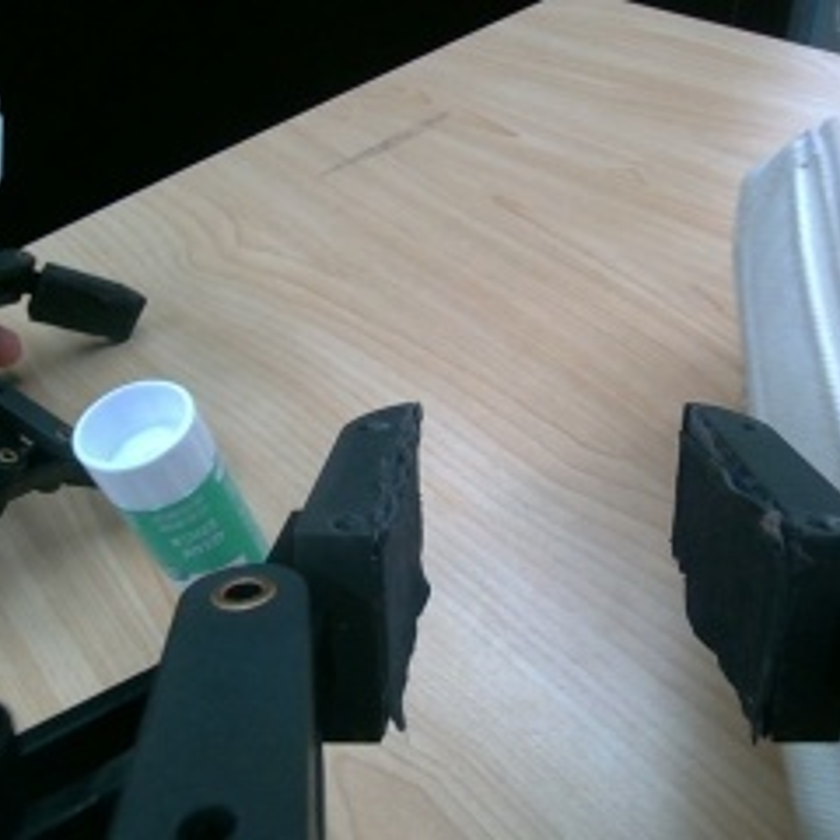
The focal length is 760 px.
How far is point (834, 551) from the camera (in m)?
0.071
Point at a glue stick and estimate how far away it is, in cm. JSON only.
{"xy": [141, 435], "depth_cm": 16.0}
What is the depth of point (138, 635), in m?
0.232
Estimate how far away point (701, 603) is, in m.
0.090
